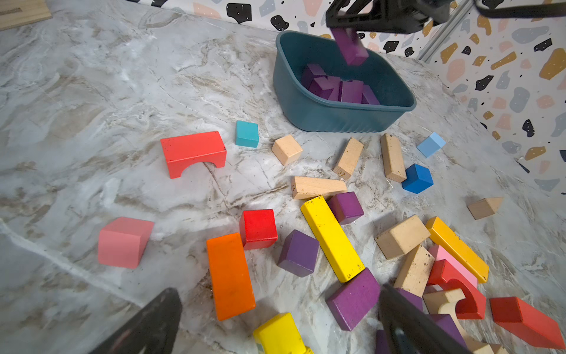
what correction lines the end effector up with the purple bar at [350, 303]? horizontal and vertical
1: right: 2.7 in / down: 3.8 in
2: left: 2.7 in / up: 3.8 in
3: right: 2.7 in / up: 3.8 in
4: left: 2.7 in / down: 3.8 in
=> 1: right: 2.7 in / down: 3.8 in
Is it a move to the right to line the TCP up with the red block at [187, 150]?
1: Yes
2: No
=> 2: No
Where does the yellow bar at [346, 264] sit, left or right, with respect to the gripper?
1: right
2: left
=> 1: right
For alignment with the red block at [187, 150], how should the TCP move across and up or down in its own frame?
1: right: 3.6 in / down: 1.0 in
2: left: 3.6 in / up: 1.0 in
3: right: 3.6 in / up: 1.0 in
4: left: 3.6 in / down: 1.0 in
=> 2: left: 3.6 in / up: 1.0 in
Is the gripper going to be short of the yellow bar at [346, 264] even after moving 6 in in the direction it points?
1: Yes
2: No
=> 2: No
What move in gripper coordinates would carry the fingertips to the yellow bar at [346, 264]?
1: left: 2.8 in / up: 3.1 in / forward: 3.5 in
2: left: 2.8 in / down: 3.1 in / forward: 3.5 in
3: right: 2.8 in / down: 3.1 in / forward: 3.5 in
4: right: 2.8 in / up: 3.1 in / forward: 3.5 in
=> 3: right: 2.8 in / down: 3.1 in / forward: 3.5 in
